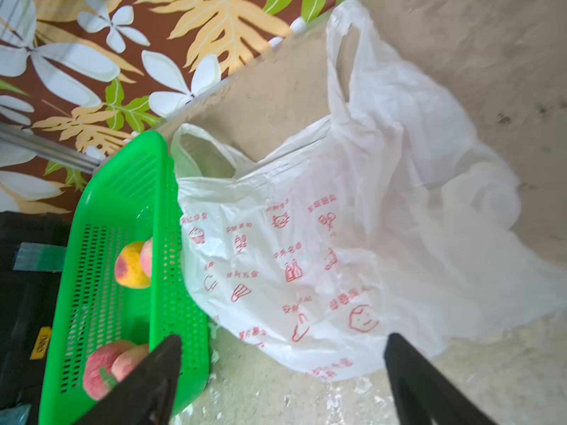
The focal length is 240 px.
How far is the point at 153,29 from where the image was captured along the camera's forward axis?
39.7 centimetres

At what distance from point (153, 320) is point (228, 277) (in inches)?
3.63

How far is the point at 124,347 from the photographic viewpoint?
35.5 cm

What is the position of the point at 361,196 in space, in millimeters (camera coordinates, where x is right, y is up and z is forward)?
(70, 13, 215)

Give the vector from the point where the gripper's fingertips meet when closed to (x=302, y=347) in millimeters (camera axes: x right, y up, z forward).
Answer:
(13, -38, 71)

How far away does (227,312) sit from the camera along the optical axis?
21.1 cm

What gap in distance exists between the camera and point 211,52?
17.25 inches

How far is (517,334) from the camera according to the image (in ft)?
0.560

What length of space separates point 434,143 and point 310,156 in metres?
0.120

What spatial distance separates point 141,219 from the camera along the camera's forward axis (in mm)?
485

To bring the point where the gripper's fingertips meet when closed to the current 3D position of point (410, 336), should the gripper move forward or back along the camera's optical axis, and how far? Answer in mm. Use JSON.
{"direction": "forward", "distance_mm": 37}

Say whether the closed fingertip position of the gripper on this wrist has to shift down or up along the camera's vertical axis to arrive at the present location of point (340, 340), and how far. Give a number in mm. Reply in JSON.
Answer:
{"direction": "down", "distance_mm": 26}

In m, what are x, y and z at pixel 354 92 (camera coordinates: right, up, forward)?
(0.075, 0.117, 0.251)

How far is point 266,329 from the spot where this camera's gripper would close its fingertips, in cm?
9.9

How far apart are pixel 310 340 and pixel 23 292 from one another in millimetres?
557

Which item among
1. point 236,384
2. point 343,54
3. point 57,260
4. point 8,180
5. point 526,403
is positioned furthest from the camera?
point 8,180

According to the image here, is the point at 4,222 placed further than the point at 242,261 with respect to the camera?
Yes

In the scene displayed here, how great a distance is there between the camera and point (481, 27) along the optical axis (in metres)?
0.232

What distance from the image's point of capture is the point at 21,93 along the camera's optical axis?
51.2cm

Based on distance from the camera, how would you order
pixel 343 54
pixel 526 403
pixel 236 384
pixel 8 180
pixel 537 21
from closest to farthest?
1. pixel 526 403
2. pixel 537 21
3. pixel 236 384
4. pixel 343 54
5. pixel 8 180

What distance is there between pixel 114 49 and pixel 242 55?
9.09 inches

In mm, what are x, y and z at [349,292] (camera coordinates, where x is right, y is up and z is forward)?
(45, -51, 162)

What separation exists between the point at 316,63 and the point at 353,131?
0.494 ft

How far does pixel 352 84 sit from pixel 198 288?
0.259m

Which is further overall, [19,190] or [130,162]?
[19,190]

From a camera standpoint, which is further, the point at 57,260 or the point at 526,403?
the point at 57,260

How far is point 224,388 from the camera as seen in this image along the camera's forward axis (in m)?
0.290
